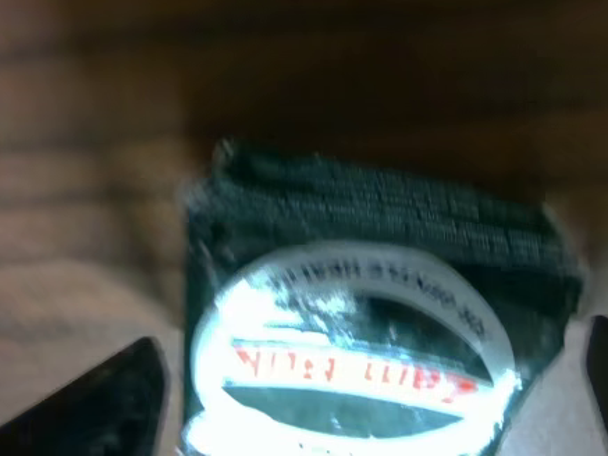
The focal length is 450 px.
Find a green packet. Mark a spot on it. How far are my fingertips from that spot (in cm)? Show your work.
Where the fingertips would meet: pixel (362, 369), depth ~ 9.5 cm
Green packet: pixel (384, 289), depth ~ 7.5 cm
Forward = object depth - fingertip depth = 7.5 - 9.5 = -2.0 cm
Right of the fingertips ~ 0.4 cm
Down from the fingertips ~ -2.1 cm
Straight-line distance = sqrt(forward**2 + right**2 + down**2) = sqrt((-2.0)**2 + 0.4**2 + (-2.1)**2) = 2.9 cm
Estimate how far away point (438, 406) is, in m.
0.080
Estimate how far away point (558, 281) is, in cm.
7.7
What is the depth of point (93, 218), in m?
0.094
